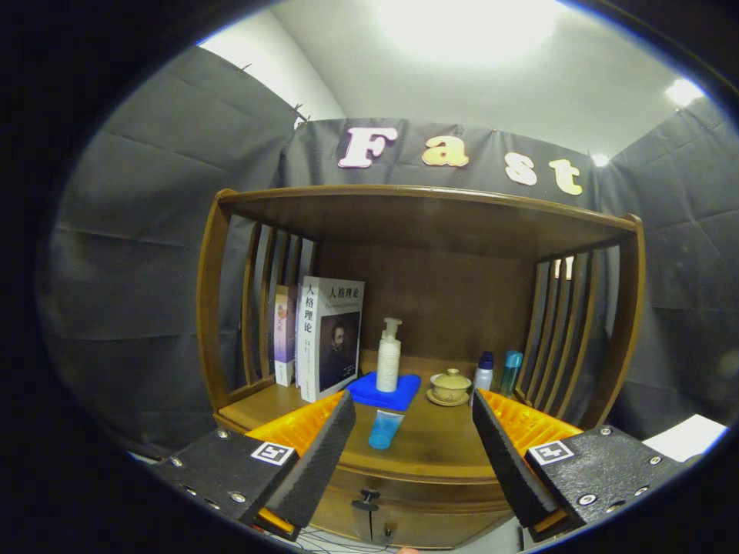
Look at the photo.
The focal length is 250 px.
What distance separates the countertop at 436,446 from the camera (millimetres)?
That's 287 millimetres.
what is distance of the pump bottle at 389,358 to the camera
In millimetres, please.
Close to 471 millimetres.
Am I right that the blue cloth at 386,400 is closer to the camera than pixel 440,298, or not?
Yep.
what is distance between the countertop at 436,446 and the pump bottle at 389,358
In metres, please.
About 0.222 metres apart.
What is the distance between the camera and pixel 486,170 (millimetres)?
It's roughly 1056 millimetres from the lens.
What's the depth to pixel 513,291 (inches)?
Maybe 19.9 inches.
